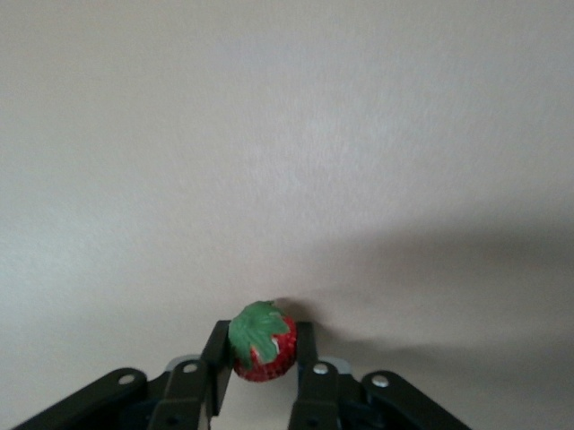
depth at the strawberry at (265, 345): 0.132 m
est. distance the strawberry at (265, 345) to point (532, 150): 0.124 m
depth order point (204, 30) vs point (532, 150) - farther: Point (204, 30)
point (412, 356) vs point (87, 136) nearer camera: Point (412, 356)
